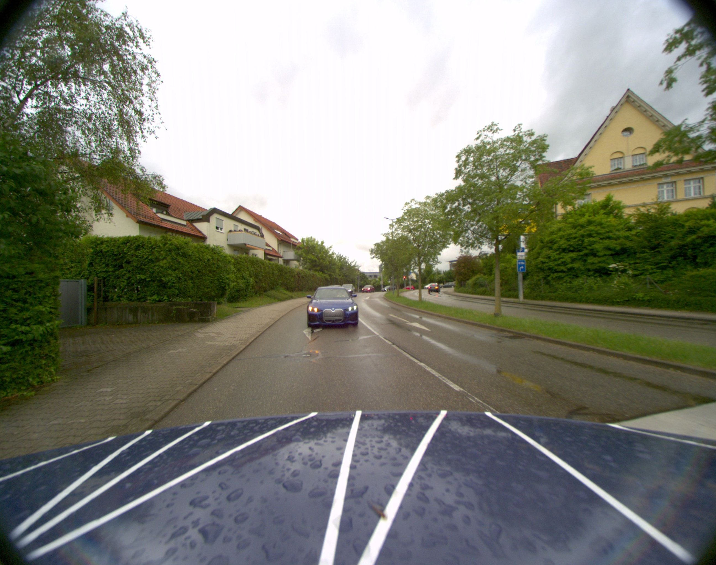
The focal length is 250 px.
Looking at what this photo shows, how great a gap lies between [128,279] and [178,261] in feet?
6.91

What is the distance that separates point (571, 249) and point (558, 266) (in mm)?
1331

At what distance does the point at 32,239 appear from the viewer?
140 inches

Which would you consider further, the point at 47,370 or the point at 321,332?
the point at 321,332

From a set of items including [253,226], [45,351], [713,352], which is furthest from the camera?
[253,226]

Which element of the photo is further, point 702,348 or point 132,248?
point 132,248

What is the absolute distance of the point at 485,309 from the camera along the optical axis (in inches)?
676

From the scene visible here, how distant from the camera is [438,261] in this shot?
15.0m

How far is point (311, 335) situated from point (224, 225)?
23.4 m

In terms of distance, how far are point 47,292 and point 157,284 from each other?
6.81 metres

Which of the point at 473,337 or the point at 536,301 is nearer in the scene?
the point at 473,337

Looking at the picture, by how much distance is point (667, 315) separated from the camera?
11.9 m

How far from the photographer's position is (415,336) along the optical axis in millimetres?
8378

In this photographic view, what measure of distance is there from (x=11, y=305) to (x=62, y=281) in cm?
102

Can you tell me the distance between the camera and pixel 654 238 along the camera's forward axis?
13.6 meters

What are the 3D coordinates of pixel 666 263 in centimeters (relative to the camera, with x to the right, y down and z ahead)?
(1636, -117, 1341)

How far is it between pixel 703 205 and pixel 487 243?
2843 centimetres

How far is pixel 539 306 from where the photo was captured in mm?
18202

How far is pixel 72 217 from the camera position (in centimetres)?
402

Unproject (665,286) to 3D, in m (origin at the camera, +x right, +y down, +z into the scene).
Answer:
(16.14, 0.05, 13.25)

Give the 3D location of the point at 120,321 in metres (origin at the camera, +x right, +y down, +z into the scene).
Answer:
(-9.33, 1.40, 9.83)

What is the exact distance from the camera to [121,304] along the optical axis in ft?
33.5

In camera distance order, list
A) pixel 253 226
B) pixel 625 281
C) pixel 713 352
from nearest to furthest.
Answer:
pixel 713 352, pixel 625 281, pixel 253 226
